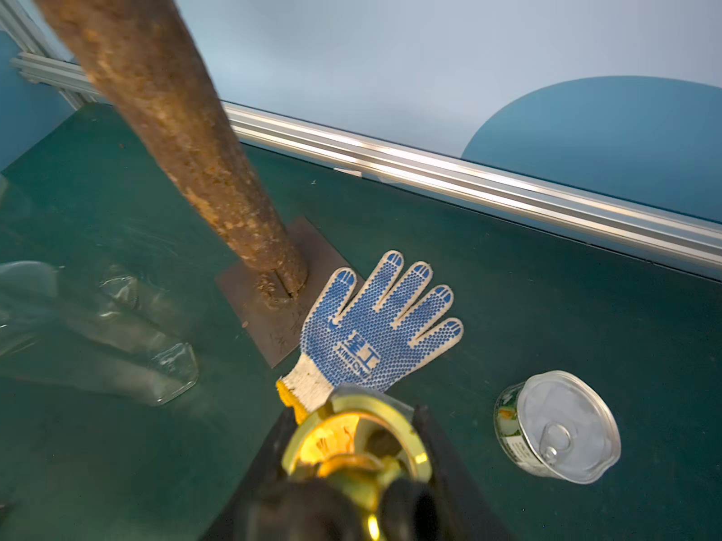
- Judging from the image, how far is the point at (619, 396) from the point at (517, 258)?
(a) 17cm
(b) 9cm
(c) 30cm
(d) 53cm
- (a)
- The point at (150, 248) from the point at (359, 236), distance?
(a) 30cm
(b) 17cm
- (a)
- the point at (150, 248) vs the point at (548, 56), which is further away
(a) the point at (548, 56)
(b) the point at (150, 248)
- (b)
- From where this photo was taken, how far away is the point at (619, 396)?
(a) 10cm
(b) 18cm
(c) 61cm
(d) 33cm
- (d)
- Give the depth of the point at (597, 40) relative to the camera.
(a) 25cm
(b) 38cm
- (a)
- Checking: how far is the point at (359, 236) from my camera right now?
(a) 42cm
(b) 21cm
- (a)
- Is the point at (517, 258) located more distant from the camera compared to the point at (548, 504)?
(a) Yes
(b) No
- (a)
